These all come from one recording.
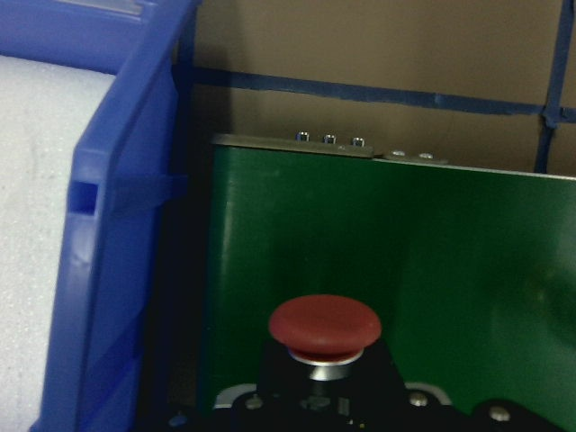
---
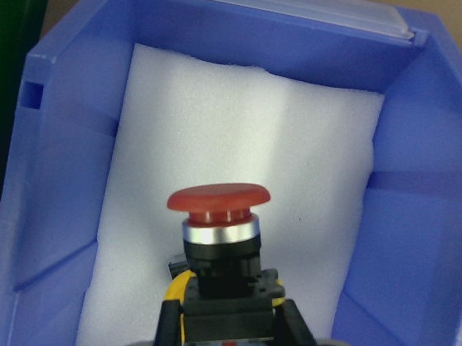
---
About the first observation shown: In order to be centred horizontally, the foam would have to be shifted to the right.
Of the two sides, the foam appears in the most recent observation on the right.
